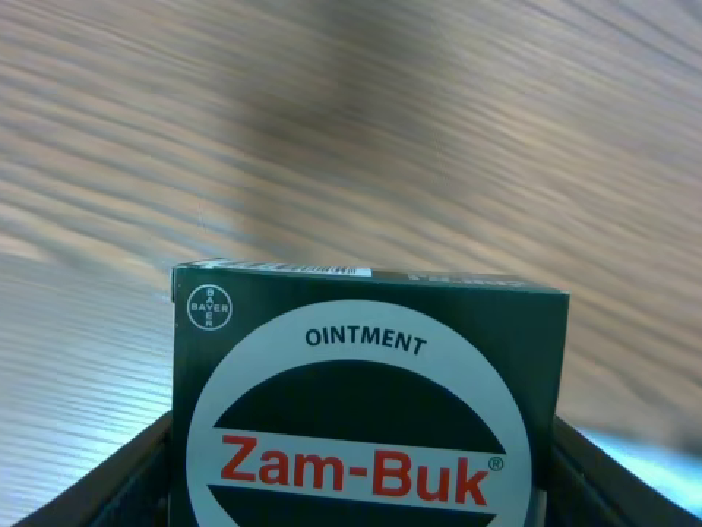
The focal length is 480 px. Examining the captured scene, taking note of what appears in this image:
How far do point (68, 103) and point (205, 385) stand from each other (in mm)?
194

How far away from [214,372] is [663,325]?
282mm

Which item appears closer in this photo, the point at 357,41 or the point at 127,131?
the point at 127,131

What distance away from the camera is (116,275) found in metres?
0.22

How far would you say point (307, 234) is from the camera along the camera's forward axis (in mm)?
234

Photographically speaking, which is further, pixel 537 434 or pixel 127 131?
pixel 127 131

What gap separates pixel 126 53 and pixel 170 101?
0.03 metres

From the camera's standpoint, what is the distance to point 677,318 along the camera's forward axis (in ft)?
0.91

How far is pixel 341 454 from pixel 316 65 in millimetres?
205

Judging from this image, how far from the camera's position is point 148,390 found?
218mm

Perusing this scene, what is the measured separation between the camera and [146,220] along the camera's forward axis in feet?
0.72

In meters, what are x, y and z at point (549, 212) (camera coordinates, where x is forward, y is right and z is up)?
(0.261, 0.108, 0.027)

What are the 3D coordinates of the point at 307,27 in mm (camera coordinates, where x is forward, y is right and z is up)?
(234, -22, 117)

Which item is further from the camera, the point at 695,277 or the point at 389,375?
the point at 695,277

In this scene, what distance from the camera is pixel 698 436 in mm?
279

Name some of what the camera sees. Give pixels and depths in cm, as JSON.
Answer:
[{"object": "dark green Zam-Buk ointment box", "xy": [367, 382], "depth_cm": 7.7}]

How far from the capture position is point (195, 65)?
22.3cm

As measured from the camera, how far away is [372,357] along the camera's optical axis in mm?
77
